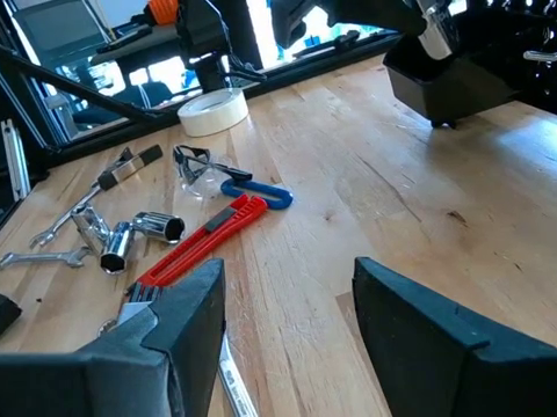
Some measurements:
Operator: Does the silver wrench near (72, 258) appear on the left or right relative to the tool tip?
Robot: Left, I think.
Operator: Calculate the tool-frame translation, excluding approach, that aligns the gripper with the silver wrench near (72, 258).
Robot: You'd move 21.2 cm to the left and 13.6 cm down.
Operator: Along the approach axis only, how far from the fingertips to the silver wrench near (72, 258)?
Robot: Still 26.7 cm.
